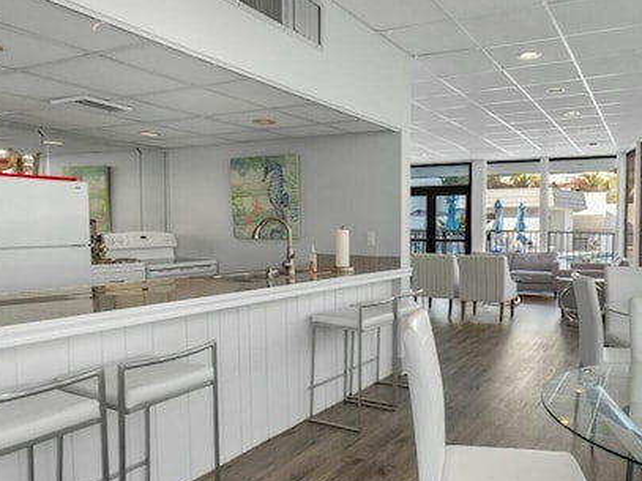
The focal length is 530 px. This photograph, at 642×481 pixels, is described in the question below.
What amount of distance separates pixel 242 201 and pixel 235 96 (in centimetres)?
199

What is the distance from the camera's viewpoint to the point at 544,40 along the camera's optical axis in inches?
151

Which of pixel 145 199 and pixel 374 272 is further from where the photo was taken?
pixel 145 199

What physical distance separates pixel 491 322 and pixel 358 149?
3.52m

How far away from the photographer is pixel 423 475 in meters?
1.44

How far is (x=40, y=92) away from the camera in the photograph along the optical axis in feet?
11.7

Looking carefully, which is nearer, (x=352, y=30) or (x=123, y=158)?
(x=352, y=30)

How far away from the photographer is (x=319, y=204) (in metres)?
4.78

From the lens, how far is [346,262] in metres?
3.93

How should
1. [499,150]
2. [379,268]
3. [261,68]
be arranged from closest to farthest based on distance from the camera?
[261,68] → [379,268] → [499,150]

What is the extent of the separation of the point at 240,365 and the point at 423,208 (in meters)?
9.05

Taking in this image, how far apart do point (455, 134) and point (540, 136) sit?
1417 millimetres

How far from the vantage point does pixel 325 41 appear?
335cm

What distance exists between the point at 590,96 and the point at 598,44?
1838 mm

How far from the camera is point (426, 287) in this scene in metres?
7.75

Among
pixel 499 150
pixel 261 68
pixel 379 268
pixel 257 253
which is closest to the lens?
pixel 261 68

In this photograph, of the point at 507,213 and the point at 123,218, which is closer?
the point at 123,218

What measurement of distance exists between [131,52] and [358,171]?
89.4 inches

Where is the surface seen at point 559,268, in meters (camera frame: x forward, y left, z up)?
(8.45, -4.03, -0.48)

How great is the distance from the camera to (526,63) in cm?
442

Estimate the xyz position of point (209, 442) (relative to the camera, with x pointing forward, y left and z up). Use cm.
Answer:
(282, 57, -105)

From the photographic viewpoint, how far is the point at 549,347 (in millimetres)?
5284

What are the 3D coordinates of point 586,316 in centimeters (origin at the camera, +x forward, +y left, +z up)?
(312, -167, -48)
